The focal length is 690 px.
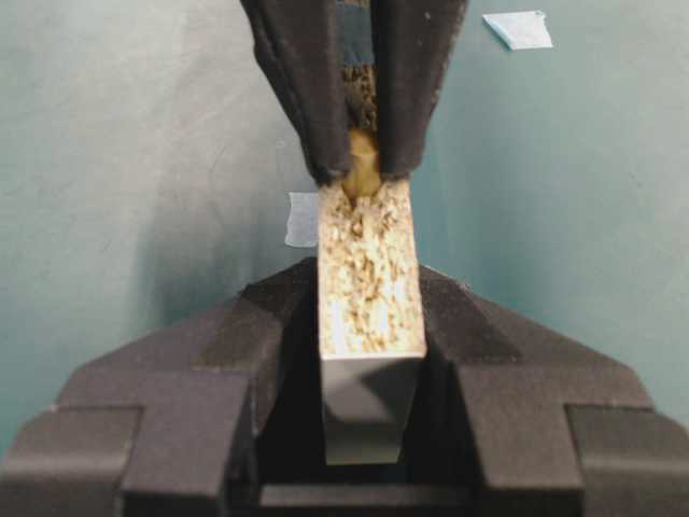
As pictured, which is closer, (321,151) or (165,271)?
(321,151)

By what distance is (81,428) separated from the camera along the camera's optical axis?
7.2 cm

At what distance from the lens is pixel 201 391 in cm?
7.8

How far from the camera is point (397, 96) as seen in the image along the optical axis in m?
0.094

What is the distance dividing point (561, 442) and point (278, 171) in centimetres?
13.4

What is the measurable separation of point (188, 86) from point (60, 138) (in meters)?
0.041

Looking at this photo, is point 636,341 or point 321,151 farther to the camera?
point 636,341

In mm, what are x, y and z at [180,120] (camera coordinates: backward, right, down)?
(-203, -45, -39)

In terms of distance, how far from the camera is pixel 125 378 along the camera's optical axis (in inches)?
3.15

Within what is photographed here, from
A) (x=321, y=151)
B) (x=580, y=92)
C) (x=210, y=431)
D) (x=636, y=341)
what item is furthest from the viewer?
(x=580, y=92)

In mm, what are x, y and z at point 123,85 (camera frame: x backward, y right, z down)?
(-210, -65, -52)

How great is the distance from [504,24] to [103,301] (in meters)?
0.150

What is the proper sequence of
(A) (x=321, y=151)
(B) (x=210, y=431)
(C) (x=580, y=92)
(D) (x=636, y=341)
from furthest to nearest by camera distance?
(C) (x=580, y=92) → (D) (x=636, y=341) → (A) (x=321, y=151) → (B) (x=210, y=431)

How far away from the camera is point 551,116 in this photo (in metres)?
0.201

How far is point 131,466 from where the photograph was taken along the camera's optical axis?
0.223ft

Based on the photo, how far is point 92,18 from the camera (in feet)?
0.739

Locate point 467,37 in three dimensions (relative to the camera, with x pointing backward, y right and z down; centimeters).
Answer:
(-21.8, 4.3, -6.9)

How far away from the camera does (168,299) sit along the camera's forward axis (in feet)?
0.563

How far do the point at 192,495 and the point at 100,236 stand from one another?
0.424 feet

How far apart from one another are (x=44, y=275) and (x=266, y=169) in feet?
0.213

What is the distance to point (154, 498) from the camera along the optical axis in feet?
0.215

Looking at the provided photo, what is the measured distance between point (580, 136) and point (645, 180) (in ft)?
0.071

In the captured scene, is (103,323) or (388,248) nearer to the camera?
(388,248)
